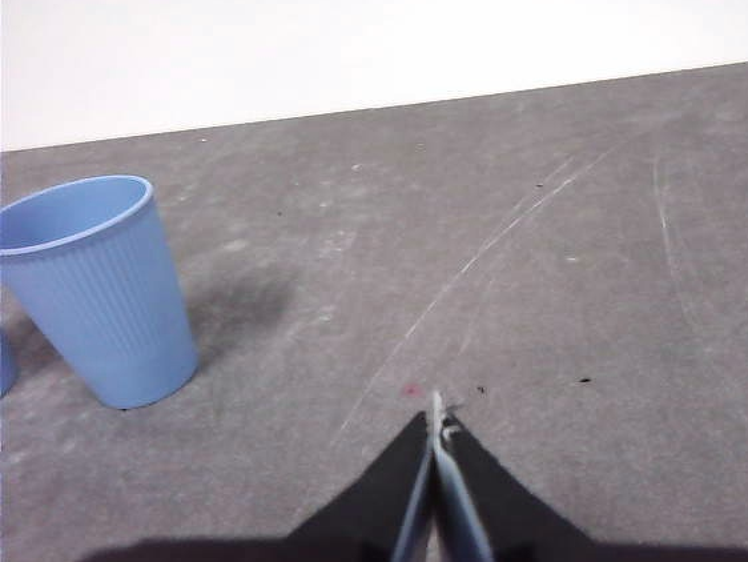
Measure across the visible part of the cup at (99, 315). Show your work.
Actual span ≈ 12.5 cm
Opposite edges: (63, 183), (126, 409)
Span in pixels = √((126 − 63)² + (409 − 183)²) = 235 px
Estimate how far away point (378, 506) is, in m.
0.079
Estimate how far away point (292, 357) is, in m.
0.344
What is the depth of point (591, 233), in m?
0.415
